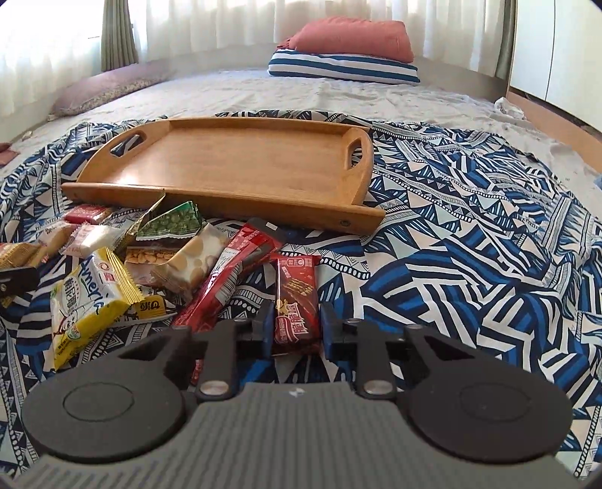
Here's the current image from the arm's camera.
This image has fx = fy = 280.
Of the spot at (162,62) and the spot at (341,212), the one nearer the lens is the spot at (341,212).
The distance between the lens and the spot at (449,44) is 1091 mm.
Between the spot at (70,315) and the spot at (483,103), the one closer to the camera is the spot at (70,315).
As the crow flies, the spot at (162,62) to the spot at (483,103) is 1800 mm.
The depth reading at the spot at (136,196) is 251 mm.
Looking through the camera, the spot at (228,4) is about 1117 mm away.
